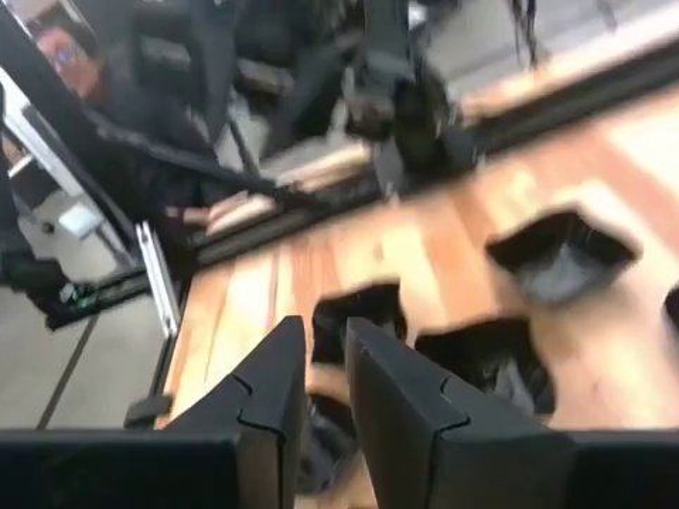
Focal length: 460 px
The forward offset of the glossy black square-edged dish at (562,256) from the gripper's fingertips along the tool axis is 26.7 centimetres.
I need to move sideways to line up with the glossy black square-edged dish at (562,256), and the move is 22.6 centimetres right.
